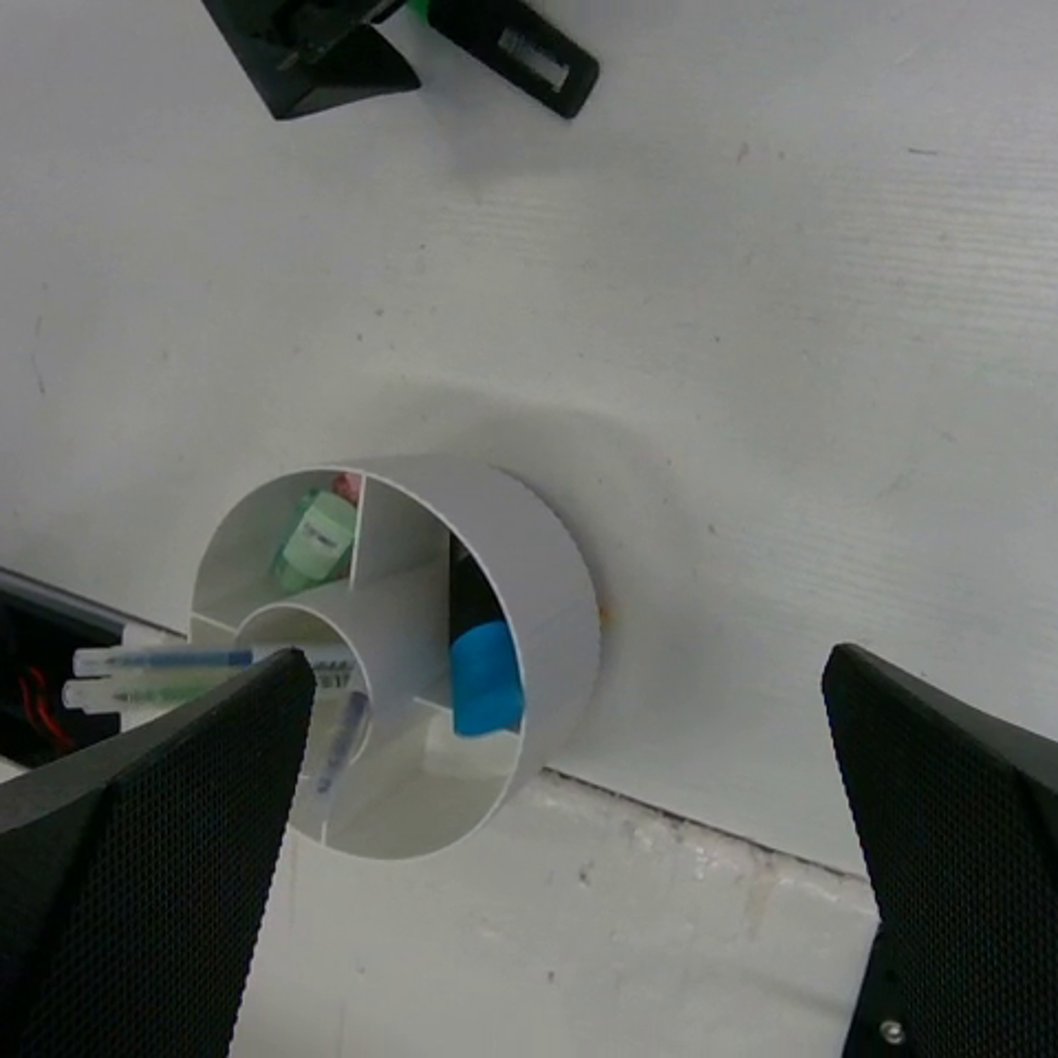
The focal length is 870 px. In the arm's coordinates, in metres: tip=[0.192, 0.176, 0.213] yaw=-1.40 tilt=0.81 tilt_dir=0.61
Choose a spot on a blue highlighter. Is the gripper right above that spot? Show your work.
Blue highlighter: pixel (488, 699)
Spot straight below the gripper: (791, 509)
Offset right in the picture ≈ -0.075 m
Offset up in the picture ≈ -0.054 m
Picture right, in the arm's axes = (cos(yaw), sin(yaw)) = (cos(-1.40), sin(-1.40)) = (0.170, -0.985)
Picture up, in the arm's axes = (-sin(yaw), cos(yaw)) = (0.985, 0.170)
Move = offset right * picture right + offset up * picture up = -0.075 * (0.170, -0.985) + (-0.054) * (0.985, 0.170) = (-0.066, 0.065) m
New position = tip + move = (0.192, 0.176) + (-0.066, 0.065) = (0.126, 0.241) m
Distance to move = sqrt((-0.066)^2 + 0.065^2) = 0.093 m
Lined up (within 0.02 m)? 0.093 >= 0.02, so no
